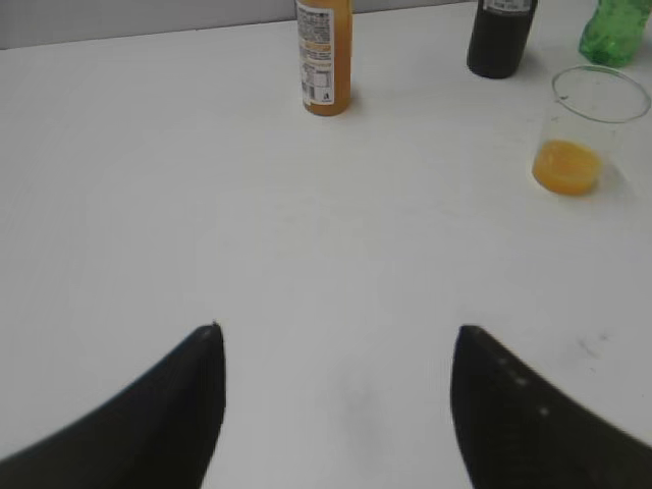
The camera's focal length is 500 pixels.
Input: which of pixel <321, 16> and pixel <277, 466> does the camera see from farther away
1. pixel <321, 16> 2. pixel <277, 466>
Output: 1.
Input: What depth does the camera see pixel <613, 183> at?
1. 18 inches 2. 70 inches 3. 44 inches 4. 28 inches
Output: 1.
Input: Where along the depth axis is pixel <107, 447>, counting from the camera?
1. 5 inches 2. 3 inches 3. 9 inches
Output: 2.
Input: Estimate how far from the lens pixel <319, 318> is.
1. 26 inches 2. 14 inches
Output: 2.
